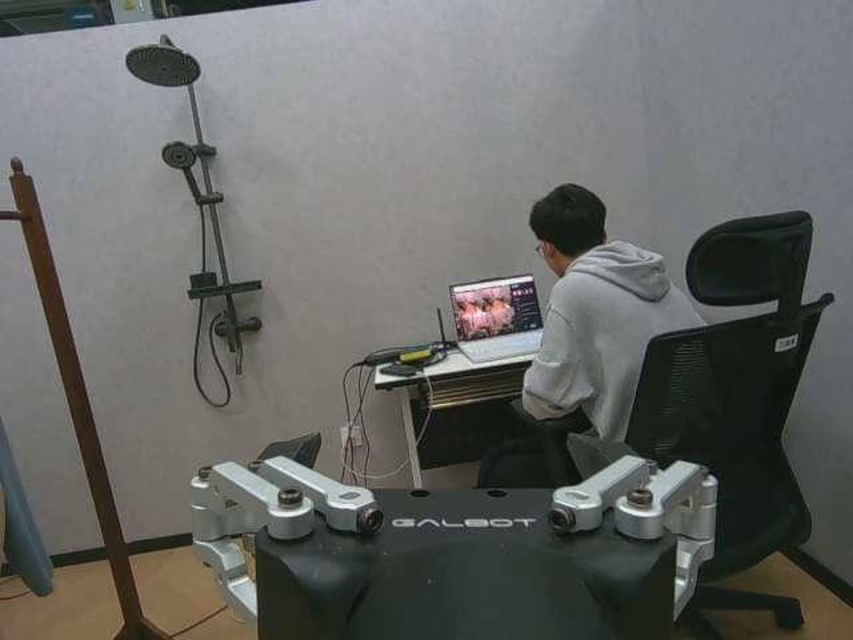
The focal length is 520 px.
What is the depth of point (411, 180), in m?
2.197
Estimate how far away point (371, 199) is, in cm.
219.9
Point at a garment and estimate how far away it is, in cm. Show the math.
Position in the image: (615, 300)
Endpoints: (550, 417), (661, 258)
Span in pixels = sqrt((661 - 550)^2 + (417 - 258)^2) = 194 px
Real span: about 47.0 cm
Depth = focal length * real span / span in pixels = 520 * 47.0 / 194 = 126.0 cm
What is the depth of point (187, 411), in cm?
227.6
